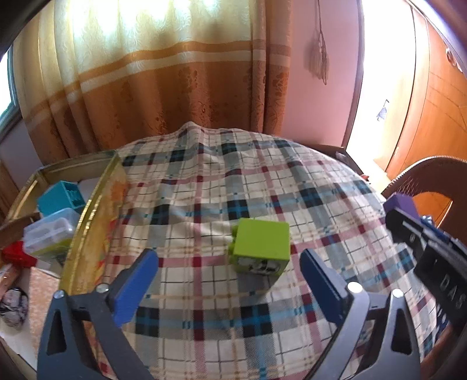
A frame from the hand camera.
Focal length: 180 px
Measured across, the small framed box at pixel (260, 247) comes to 41 mm.
The plaid cloth at pixel (205, 319) sits 108 mm from the camera.
From where the picture was taken, the small framed box at pixel (260, 247) is about 116 mm away.
